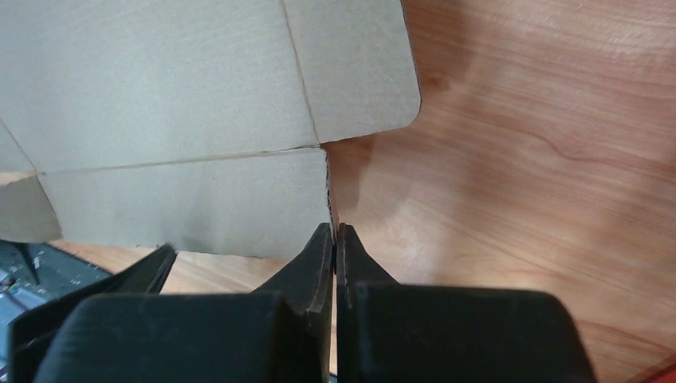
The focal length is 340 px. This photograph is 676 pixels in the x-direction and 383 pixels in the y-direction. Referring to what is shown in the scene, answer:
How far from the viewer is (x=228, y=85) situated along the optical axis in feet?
0.541

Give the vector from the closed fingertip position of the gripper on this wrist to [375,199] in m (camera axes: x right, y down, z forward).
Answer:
(0.027, -0.013, 0.033)

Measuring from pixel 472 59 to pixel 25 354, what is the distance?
235mm

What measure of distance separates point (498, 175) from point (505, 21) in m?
0.064

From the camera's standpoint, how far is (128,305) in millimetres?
33

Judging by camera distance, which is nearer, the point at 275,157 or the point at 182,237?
the point at 275,157

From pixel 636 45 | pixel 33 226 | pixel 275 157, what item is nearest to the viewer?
pixel 636 45

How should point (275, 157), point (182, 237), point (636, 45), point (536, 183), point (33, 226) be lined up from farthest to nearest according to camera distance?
1. point (33, 226)
2. point (182, 237)
3. point (275, 157)
4. point (536, 183)
5. point (636, 45)

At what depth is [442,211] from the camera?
17.3 centimetres

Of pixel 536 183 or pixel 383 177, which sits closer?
pixel 536 183

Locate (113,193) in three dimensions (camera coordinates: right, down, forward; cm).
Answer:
(-15.2, 0.3, 23.3)

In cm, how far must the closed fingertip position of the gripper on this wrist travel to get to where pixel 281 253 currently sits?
5.6

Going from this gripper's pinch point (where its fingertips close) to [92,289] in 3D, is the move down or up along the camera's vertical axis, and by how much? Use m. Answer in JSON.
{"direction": "down", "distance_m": 0.038}

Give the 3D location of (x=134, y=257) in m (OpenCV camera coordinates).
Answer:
(-0.178, 0.060, 0.302)

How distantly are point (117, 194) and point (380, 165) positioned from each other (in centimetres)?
18.2

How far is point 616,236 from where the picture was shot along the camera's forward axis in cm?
15.0

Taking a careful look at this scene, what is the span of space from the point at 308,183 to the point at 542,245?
0.387 ft

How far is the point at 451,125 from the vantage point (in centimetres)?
14.8

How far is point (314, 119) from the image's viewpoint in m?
0.157

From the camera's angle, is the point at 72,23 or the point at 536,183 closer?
the point at 536,183

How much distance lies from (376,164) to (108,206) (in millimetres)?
196

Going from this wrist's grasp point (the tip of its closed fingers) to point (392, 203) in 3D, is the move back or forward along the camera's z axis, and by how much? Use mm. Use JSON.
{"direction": "forward", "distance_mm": 31}

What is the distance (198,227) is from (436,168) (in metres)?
0.147

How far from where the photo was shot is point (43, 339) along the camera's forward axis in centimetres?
16.8

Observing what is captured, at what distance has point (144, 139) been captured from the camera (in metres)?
0.200

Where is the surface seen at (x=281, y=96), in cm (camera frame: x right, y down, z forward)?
(-2.5, -4.3, 15.8)

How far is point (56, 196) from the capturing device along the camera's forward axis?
0.258 m
